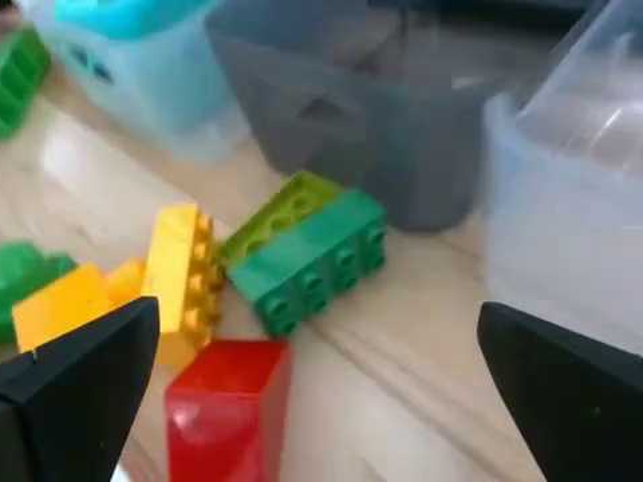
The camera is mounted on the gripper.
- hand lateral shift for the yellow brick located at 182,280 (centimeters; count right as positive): -5
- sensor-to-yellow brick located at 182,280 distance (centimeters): 17
